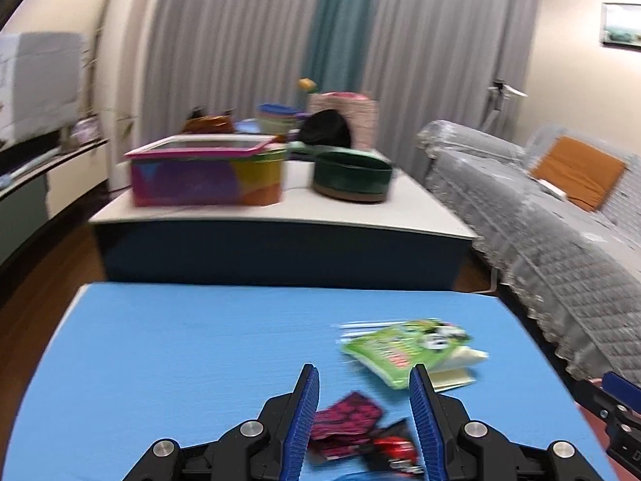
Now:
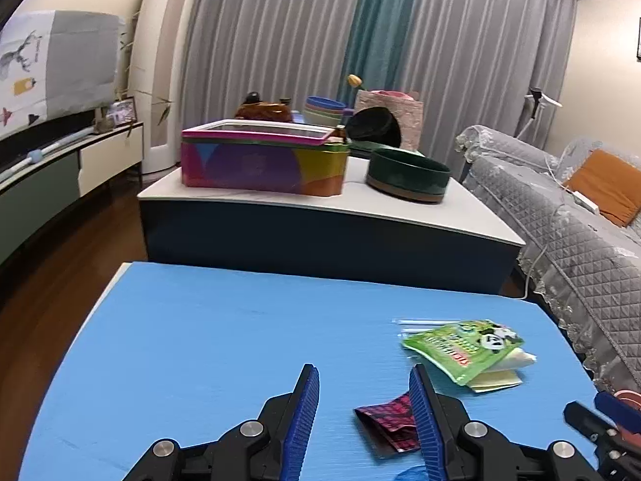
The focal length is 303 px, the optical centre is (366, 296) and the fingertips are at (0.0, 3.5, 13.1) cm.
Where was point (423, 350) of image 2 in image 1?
[363, 354]
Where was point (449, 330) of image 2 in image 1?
[391, 332]
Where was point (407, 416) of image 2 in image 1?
[340, 423]
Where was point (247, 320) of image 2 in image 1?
[195, 334]
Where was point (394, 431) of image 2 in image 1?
[322, 439]
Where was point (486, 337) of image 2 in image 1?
[429, 336]
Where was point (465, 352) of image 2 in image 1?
[407, 354]
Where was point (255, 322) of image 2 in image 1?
[202, 336]
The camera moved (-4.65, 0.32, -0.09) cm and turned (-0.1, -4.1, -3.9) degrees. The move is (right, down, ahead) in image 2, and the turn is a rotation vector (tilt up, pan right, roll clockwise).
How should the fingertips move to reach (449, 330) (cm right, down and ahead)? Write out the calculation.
Same point in image 1: (391, 332)
Lens distortion: small
Without the rotation = (391, 332) rotated by (0.1, 4.1, 3.9) degrees = (410, 334)
Parallax in x = 410 - 449 = -39 px
Pixels from centre = 410 - 366 = 44 px
Depth = (focal length * move right - pixels from centre * move ahead) / parallax = (303 * (-4.65) - 44 * (-0.09)) / (-39) = (-1408.95 - (-3.96)) / (-39) = -1404.99 / (-39) = 36.0 cm
Right of the camera ~ 10.1 cm
Down from the camera ~ 4.2 cm
Offset = (right, down, depth) - fingertips = (10.1, 4.2, 36.0) - (0.0, 3.5, 13.1) = (10.1, 0.7, 22.9) cm
Would closing now pinch that exact spot? no
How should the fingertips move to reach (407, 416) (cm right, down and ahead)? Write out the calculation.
Same point in image 1: (340, 423)
Lens distortion: too large to triangulate
Depth by eye ~ 24.5 cm
Right of the camera ~ 3.5 cm
Down from the camera ~ 10.4 cm
Offset = (right, down, depth) - fingertips = (3.5, 10.4, 24.5) - (0.0, 3.5, 13.1) = (3.5, 6.9, 11.4) cm
Would closing now pinch that exact spot? no
